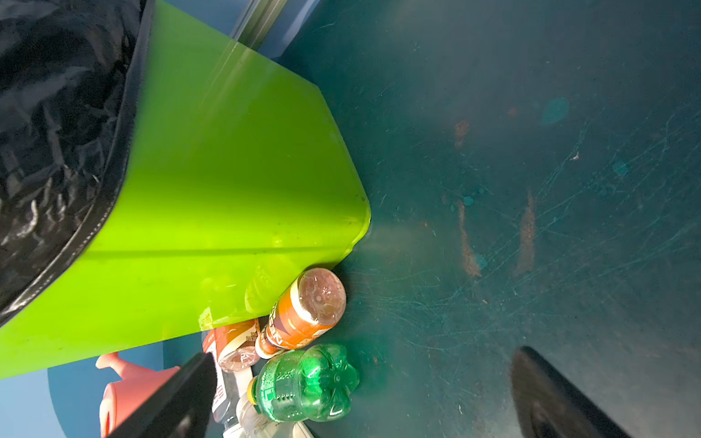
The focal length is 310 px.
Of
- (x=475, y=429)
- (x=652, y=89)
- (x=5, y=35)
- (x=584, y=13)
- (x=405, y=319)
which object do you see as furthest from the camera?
(x=405, y=319)

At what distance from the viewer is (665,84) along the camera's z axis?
0.173 meters

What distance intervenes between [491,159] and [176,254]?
0.787 feet

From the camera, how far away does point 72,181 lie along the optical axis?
0.494ft

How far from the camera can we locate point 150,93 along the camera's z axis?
0.664 feet

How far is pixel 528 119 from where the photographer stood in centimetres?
22.4

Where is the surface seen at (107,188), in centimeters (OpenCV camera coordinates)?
(-12.6, -1.5, 16.1)

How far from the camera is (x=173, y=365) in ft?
2.351

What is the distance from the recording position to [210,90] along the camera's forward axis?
0.246m

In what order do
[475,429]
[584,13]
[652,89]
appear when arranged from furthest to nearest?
[475,429] → [584,13] → [652,89]

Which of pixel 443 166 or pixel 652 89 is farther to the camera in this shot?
pixel 443 166

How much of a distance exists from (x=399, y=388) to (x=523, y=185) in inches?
7.79

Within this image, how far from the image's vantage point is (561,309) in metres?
0.208

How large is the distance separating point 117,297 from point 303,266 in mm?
153

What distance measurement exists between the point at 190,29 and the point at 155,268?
20.5 centimetres

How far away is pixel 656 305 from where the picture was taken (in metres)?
0.176

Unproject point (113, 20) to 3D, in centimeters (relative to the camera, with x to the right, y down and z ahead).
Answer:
(-15.5, -12.2, 19.3)

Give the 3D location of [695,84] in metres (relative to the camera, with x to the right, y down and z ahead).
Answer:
(0.192, -0.070, 0.164)

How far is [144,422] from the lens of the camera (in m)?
0.075

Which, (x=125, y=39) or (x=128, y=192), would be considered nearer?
(x=128, y=192)

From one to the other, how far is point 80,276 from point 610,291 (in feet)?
1.031

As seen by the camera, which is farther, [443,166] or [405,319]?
[405,319]

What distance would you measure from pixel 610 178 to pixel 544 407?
172 millimetres
